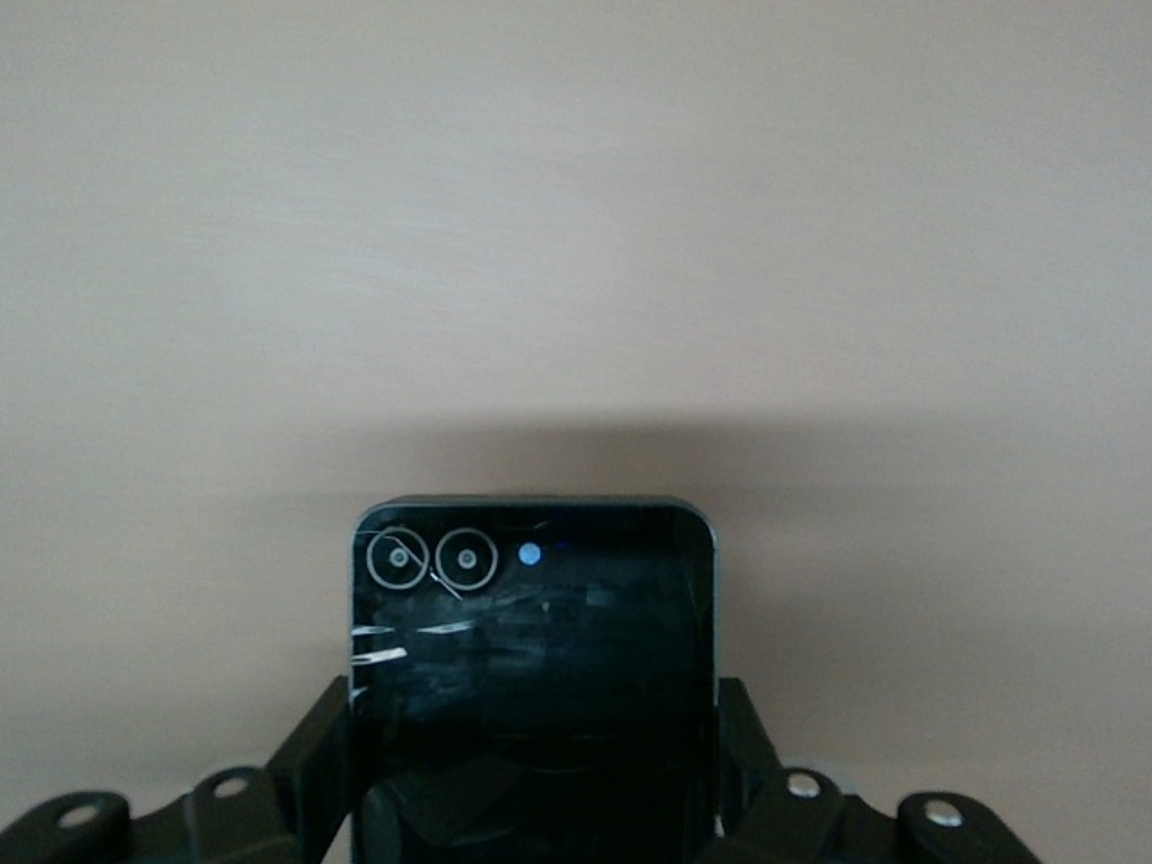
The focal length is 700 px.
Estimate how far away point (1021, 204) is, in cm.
18.9
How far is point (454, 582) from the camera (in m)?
0.13
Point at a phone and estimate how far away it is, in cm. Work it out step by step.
Pixel: (533, 675)
Edge pixels: (350, 680), (715, 680)
Span in the image = 715 - 350 = 365 px
True span ~ 7.0 cm
Distance = focal length * true span / span in the image = 700 * 7.0 / 365 = 13.4 cm
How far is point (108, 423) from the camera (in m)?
0.19
